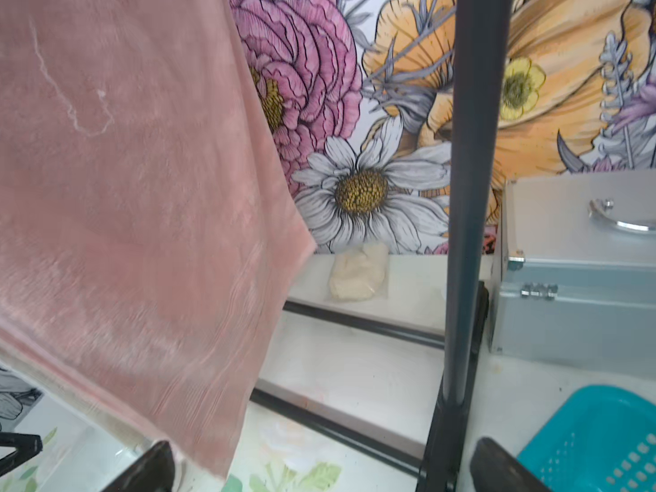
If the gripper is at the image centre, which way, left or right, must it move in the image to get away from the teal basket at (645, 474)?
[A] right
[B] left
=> B
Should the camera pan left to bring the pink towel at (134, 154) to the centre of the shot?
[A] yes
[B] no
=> A
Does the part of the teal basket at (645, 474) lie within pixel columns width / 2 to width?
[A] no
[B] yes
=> B
